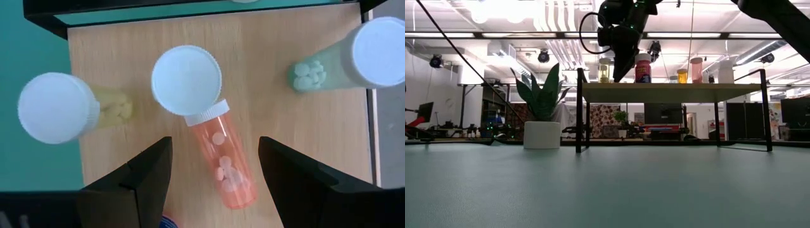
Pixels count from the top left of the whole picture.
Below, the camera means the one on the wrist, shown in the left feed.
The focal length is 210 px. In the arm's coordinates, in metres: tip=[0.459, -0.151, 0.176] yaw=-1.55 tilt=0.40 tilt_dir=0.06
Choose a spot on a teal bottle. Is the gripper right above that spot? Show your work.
Teal bottle: at (354, 60)
Spot straight below the gripper: (217, 143)
Gap right in the picture ≈ 0.049 m
Gap up in the picture ≈ 0.037 m
Picture right, in the arm's axes = (cos(yaw), sin(yaw)) = (cos(-1.55), sin(-1.55)) = (0.021, -1.000)
Picture up, in the arm's axes = (-sin(yaw), cos(yaw)) = (1.000, 0.021)
Move = gap right * picture right + gap up * picture up = 0.049 * (0.021, -1.000) + 0.037 * (1.000, 0.021) = (0.038, -0.048) m
New position = tip + move = (0.459, -0.151) + (0.038, -0.048) = (0.497, -0.199) m
Length of the move = sqrt(0.038^2 + (-0.048)^2) = 0.061 m
Lined up (within 0.02 m)? 0.061 >= 0.02, so no
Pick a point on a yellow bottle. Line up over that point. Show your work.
Yellow bottle: at (60, 108)
Spot straight below the gripper: (217, 143)
Gap right in the picture ≈ -0.061 m
Gap up in the picture ≈ 0.018 m
Picture right, in the arm's axes = (cos(yaw), sin(yaw)) = (cos(-1.55), sin(-1.55)) = (0.021, -1.000)
Picture up, in the arm's axes = (-sin(yaw), cos(yaw)) = (1.000, 0.021)
Move = gap right * picture right + gap up * picture up = -0.061 * (0.021, -1.000) + 0.018 * (1.000, 0.021) = (0.017, 0.061) m
New position = tip + move = (0.459, -0.151) + (0.017, 0.061) = (0.476, -0.090) m
Length of the move = sqrt(0.017^2 + 0.061^2) = 0.063 m
Lined up before the move (within 0.02 m)? 0.063 >= 0.02, so no
